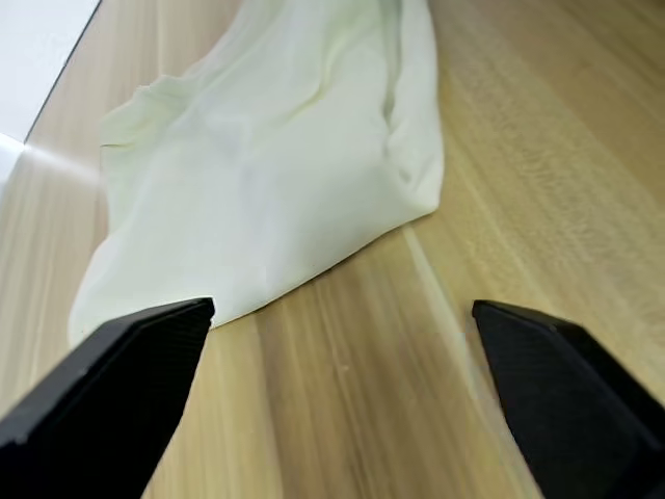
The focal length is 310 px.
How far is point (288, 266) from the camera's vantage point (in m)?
0.149

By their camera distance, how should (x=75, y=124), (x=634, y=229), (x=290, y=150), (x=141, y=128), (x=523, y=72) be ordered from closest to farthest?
(x=634, y=229) < (x=523, y=72) < (x=290, y=150) < (x=141, y=128) < (x=75, y=124)

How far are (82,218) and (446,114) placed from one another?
1.221ft

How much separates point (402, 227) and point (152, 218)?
204mm

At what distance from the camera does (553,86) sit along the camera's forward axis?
11.0 cm

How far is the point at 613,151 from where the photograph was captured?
96 mm

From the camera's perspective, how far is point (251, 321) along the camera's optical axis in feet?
0.521

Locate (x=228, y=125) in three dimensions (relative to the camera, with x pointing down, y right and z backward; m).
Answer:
(-0.098, -0.073, -0.209)

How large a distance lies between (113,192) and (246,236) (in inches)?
8.16

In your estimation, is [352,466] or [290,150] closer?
[352,466]

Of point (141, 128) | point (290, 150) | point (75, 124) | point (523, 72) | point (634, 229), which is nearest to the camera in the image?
point (634, 229)

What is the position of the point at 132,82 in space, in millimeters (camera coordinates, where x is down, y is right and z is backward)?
(-207, -226, -344)

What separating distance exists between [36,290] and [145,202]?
24.5 centimetres

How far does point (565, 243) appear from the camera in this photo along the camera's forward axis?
97mm

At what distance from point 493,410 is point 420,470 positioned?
31 millimetres

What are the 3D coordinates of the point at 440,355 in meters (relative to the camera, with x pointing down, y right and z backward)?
(0.028, 0.034, -0.106)

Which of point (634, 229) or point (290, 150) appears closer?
point (634, 229)

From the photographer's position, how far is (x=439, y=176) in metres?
0.123

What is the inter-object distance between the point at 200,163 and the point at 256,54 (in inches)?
3.25

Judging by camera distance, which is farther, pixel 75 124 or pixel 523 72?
pixel 75 124

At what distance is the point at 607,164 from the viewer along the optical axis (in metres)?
0.096

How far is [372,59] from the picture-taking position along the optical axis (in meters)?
0.157

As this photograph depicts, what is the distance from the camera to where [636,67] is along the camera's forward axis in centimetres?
9.7
